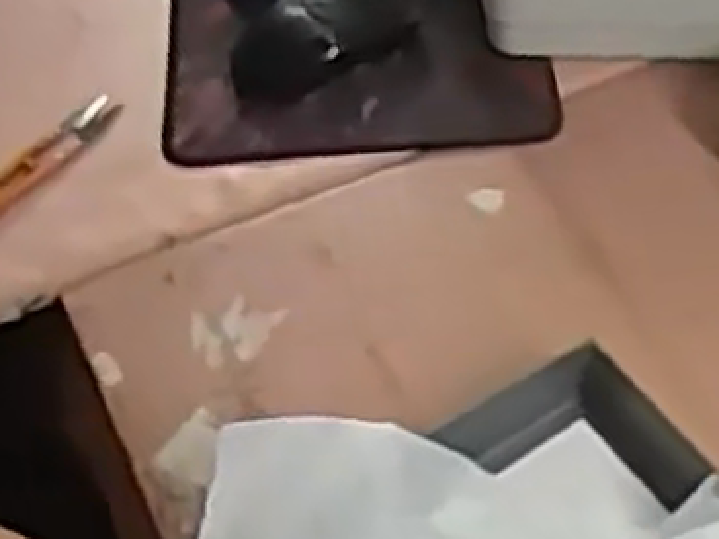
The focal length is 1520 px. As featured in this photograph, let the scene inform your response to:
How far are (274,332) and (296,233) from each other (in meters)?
0.064

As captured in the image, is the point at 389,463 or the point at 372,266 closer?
the point at 389,463

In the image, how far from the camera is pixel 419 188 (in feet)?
2.656

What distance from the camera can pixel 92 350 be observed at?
754mm

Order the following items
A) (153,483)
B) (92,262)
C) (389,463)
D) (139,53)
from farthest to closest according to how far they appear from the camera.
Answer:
(139,53)
(92,262)
(153,483)
(389,463)

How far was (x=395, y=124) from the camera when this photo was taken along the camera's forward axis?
2.723 feet

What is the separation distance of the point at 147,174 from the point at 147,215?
1.30 inches

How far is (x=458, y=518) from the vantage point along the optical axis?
0.648 m

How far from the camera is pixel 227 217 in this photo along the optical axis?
796 mm

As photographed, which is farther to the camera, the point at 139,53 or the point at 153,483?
the point at 139,53

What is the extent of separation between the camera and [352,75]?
0.841 m

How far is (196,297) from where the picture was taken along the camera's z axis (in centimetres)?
77.0

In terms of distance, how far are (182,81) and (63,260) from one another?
0.435 feet

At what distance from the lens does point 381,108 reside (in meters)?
0.837

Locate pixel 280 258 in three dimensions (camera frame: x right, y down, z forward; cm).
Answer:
(-4.0, -0.6, 78.7)

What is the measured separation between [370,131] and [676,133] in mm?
167

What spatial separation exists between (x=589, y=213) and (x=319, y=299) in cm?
15.1

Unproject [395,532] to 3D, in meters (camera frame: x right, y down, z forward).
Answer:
(0.015, 0.106, 0.624)

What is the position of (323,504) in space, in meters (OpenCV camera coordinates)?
(-0.014, 0.093, 0.612)

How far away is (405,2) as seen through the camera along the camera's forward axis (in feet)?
2.794

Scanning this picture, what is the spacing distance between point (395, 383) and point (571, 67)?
0.220 m

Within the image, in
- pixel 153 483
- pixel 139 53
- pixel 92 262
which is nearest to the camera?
pixel 153 483
